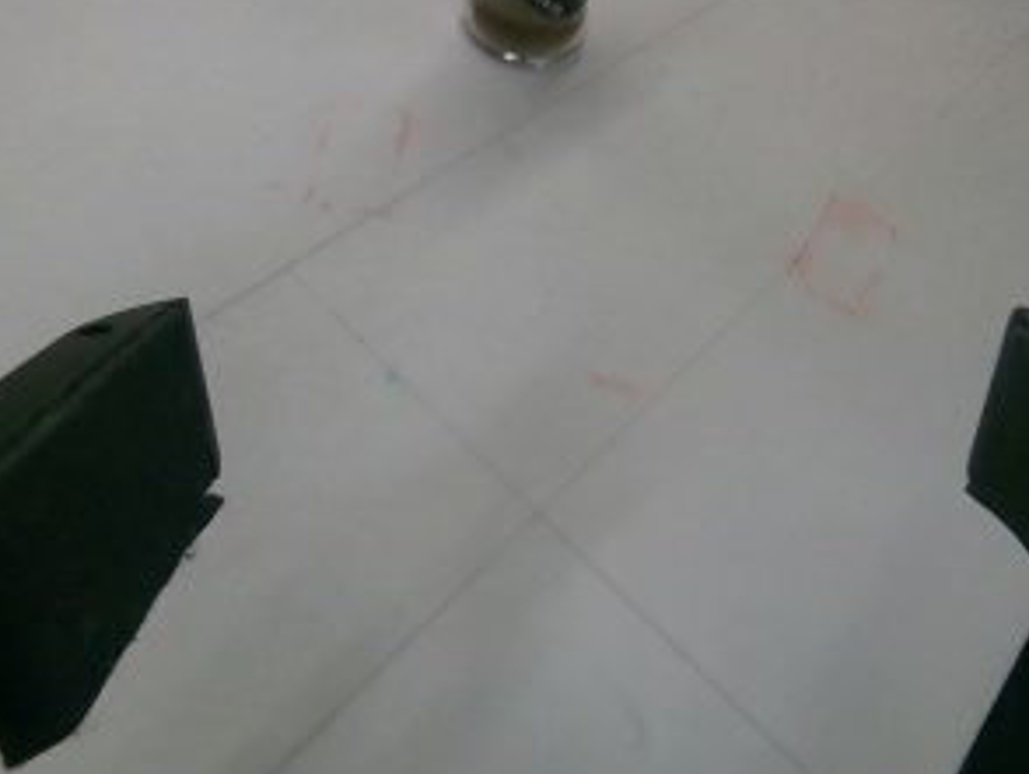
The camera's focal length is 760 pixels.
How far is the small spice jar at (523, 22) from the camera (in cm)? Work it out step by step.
Actual size ≈ 3.8 cm
Edge pixels: (467, 22), (582, 22)
Size in pixels = 582 - 467 = 115 px
Depth = focal length * actual size / size in pixels = 760 * 3.8 / 115 = 25.1 cm
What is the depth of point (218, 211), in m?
0.203
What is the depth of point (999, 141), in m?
0.282
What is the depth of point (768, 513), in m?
0.192
